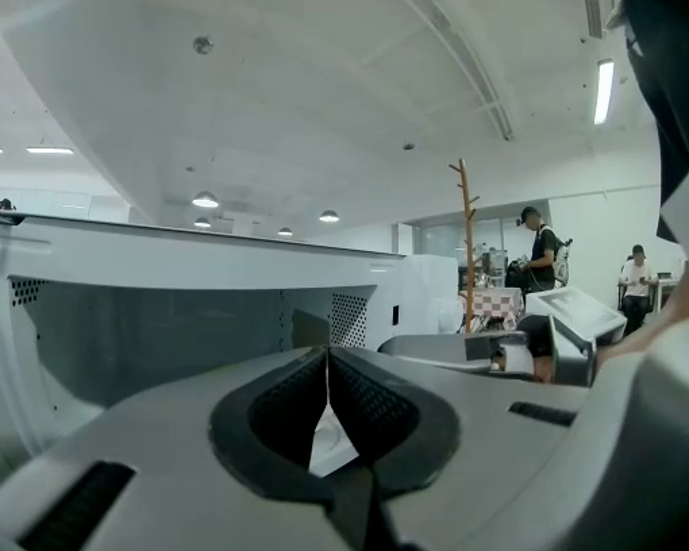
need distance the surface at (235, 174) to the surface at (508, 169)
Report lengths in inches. 237.9
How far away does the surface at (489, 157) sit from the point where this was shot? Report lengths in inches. 125.9
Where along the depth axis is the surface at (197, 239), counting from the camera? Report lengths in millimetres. 100
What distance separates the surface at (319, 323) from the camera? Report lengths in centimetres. 28.5
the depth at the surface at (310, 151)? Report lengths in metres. 3.889
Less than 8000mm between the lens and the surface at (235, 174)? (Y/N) Y
